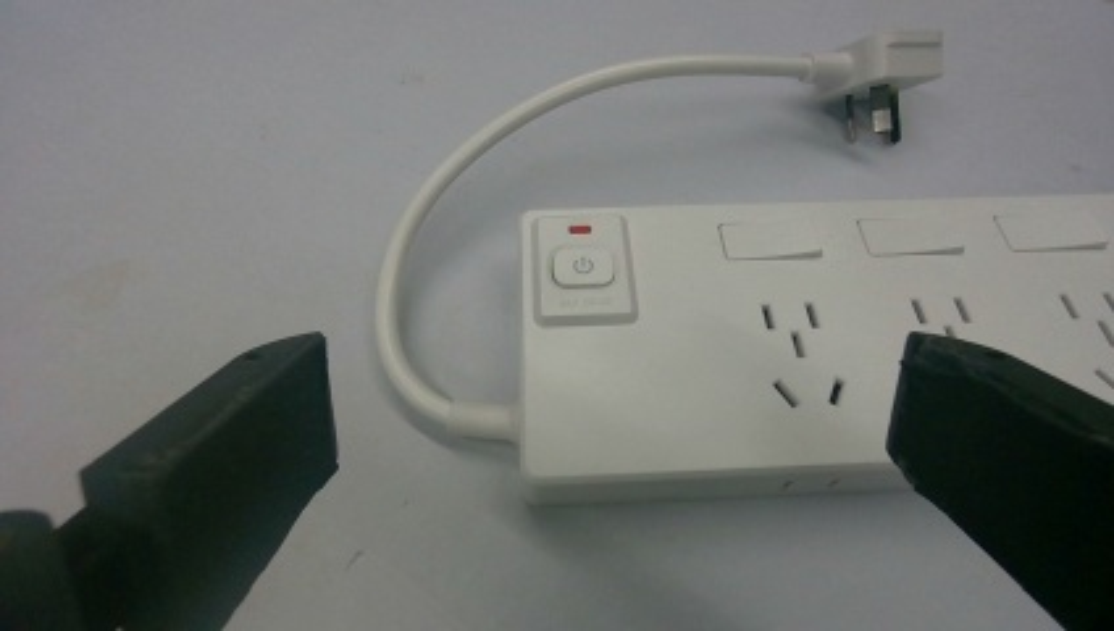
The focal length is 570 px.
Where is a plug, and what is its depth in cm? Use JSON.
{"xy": [860, 72], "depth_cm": 21.0}
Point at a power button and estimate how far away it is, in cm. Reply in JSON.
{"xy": [581, 264], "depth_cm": 16.8}
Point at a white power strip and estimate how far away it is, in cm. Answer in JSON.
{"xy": [721, 319], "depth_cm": 16.2}
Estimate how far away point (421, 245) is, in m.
0.20
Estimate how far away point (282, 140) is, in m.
0.23
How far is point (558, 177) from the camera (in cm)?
22.2
